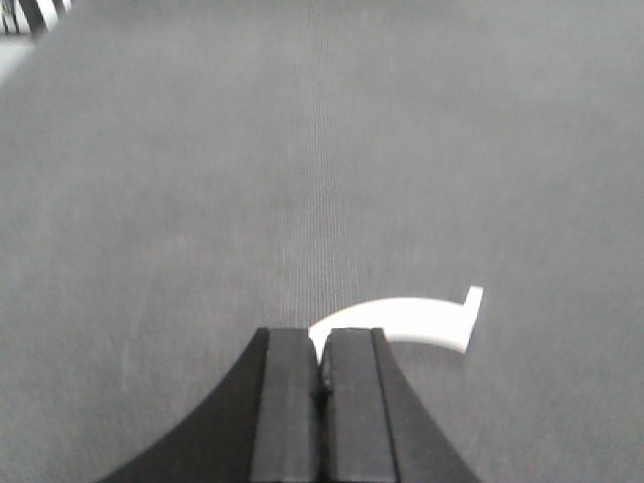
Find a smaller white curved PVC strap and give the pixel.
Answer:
(414, 320)

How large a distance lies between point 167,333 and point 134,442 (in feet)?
0.20

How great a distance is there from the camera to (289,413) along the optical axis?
0.08 meters

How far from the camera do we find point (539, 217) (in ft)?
1.17

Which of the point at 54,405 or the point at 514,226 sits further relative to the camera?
the point at 514,226

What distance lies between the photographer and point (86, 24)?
609mm

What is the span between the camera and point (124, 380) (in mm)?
273

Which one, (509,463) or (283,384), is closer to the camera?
(283,384)

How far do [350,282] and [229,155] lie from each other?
164 millimetres

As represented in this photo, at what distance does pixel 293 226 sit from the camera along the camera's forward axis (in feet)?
1.16

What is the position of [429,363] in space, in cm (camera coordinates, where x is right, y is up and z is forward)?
(6.5, -8.0, 27.6)

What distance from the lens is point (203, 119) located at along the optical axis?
1.484 ft

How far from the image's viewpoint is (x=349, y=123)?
0.44 meters

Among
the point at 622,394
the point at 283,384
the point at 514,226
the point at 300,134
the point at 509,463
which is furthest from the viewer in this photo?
the point at 300,134

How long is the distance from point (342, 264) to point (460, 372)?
3.88 inches

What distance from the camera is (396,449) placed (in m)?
0.07

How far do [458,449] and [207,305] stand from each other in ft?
0.53

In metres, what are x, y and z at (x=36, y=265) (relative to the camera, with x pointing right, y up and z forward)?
(-0.185, -0.031, 0.335)
